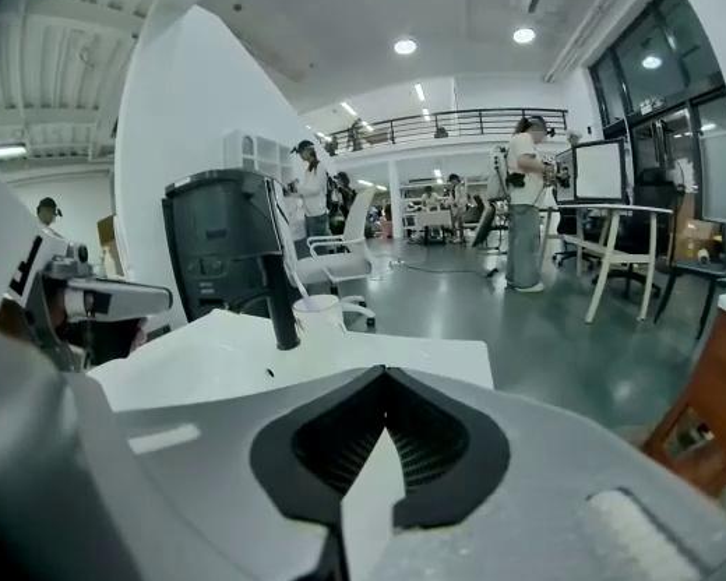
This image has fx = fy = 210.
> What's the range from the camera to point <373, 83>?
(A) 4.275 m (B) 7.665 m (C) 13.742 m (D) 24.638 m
(A) 4.275 m
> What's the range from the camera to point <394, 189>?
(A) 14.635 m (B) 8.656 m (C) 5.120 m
(C) 5.120 m
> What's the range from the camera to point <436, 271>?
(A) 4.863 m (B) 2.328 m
(B) 2.328 m
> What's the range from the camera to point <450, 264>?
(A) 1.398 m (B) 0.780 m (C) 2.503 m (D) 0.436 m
(C) 2.503 m
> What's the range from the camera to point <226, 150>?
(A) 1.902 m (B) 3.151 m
(A) 1.902 m
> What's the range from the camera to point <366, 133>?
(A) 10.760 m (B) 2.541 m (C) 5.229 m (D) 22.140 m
(C) 5.229 m
